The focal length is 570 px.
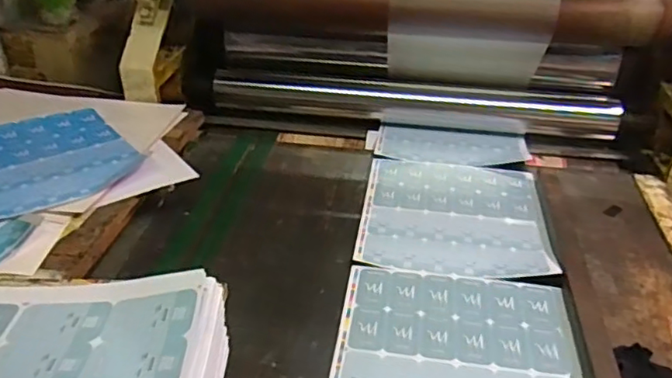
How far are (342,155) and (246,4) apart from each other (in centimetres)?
40.0

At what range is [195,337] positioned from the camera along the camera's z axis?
541 millimetres

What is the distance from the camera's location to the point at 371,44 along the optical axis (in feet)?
4.570

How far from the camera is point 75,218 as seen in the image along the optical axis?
97.3cm

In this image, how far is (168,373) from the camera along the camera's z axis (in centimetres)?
50.4

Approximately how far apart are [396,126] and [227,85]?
44.4 centimetres

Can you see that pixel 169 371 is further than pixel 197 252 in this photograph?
No

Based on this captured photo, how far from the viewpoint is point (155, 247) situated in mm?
1064

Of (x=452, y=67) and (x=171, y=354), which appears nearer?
(x=171, y=354)

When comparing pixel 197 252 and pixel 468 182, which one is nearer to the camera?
pixel 197 252

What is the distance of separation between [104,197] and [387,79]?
0.767 m

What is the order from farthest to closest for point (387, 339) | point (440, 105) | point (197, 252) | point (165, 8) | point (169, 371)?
point (440, 105) → point (165, 8) → point (197, 252) → point (387, 339) → point (169, 371)

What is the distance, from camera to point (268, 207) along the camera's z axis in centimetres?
117.3

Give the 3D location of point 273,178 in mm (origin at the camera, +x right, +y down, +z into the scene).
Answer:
(-137, -22, 1255)

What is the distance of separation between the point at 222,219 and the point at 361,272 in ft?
1.028

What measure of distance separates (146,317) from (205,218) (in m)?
0.589

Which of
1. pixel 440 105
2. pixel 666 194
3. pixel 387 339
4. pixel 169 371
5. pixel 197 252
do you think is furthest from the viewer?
pixel 440 105

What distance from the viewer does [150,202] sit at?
117.8cm

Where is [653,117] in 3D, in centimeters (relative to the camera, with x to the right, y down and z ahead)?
(75.7, -16.8, 138.4)

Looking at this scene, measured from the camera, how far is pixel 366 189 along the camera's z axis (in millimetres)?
1246

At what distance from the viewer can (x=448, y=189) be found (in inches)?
49.25

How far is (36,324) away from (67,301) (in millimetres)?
37

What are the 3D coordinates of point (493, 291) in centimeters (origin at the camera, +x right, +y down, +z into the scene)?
(26.7, 17.5, 96.7)
